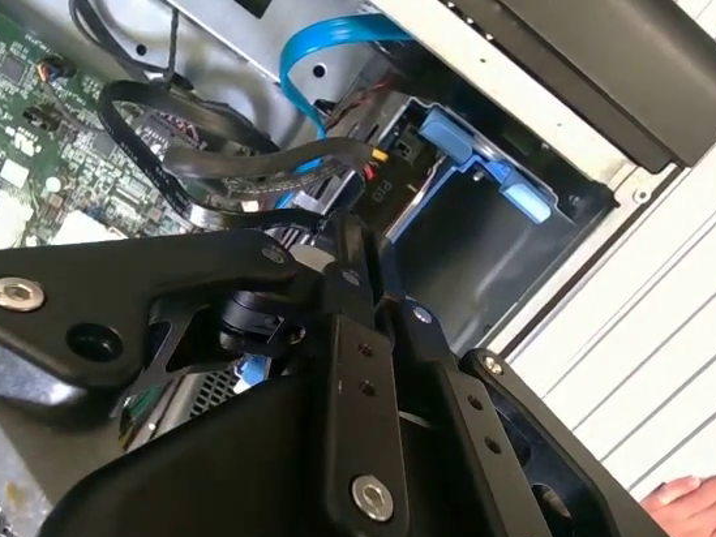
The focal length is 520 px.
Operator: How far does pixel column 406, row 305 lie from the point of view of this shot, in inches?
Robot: 4.9 in
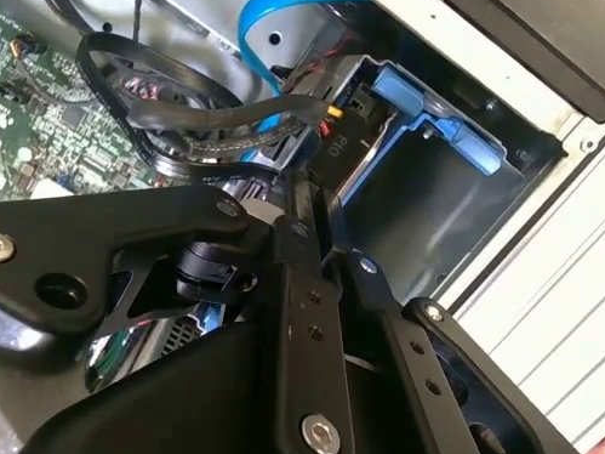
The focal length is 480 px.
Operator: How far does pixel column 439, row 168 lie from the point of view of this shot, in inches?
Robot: 8.9 in
